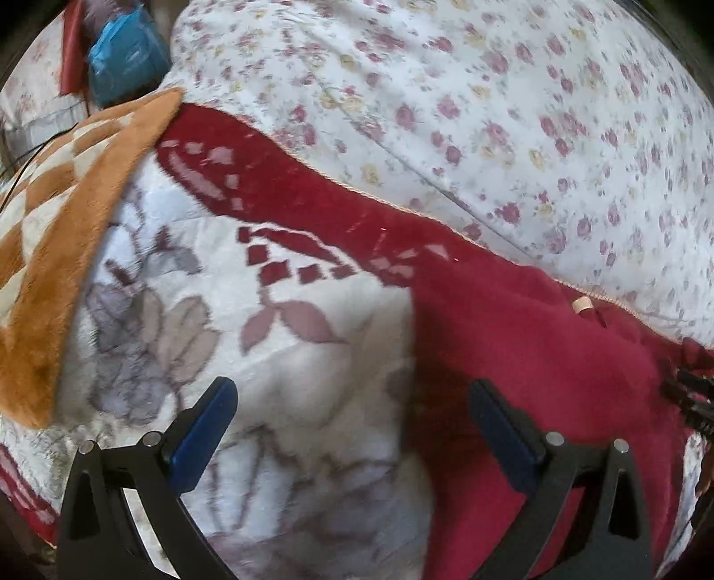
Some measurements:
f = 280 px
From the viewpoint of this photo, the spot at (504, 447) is 7.4 cm away.
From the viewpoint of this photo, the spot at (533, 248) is 28.5 cm away.
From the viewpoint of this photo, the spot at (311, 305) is 21.3 cm away.
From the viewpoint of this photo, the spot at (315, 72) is 25.7 cm away.
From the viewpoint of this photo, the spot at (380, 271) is 23.9 cm away.
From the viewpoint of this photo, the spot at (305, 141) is 29.8 cm away.
